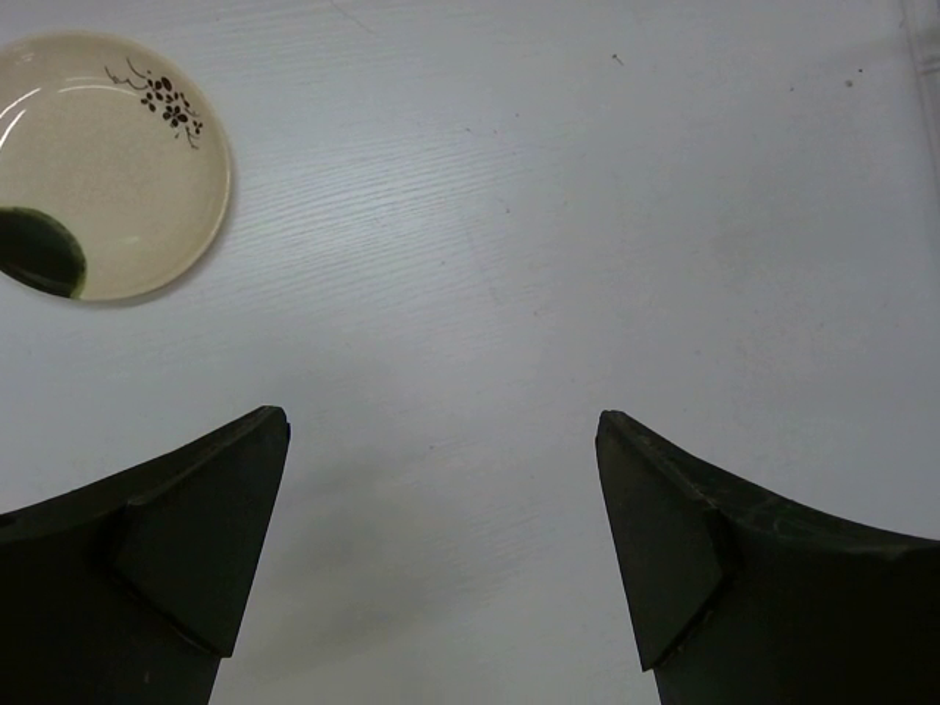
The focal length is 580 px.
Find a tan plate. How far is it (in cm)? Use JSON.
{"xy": [115, 162], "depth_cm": 33.9}
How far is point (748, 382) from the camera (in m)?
0.445
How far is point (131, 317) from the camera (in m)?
0.346
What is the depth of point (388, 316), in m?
0.381
